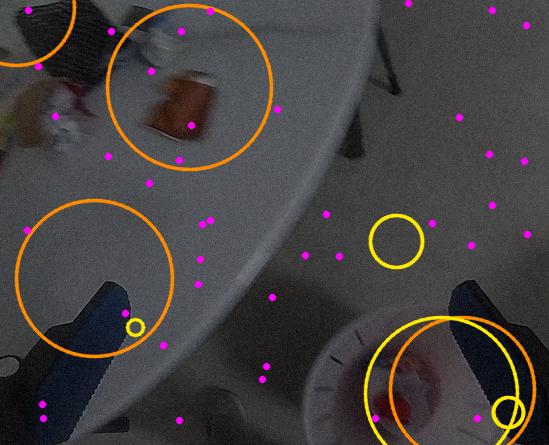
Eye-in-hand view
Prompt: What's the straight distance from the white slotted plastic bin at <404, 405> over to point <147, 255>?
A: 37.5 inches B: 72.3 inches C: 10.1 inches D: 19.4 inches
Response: D

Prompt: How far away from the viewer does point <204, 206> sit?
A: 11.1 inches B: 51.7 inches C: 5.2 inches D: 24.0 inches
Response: A

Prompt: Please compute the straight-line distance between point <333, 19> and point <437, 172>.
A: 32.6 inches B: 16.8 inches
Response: A

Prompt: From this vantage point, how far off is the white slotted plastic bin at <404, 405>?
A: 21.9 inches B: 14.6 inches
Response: A

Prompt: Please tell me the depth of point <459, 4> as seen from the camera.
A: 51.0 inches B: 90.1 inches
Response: A

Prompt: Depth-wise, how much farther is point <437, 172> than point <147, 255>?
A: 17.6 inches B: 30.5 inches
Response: B

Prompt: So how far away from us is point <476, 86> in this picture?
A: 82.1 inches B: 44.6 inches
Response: B

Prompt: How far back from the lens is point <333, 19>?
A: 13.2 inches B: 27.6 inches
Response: A

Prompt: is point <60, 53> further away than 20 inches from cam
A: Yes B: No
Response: B

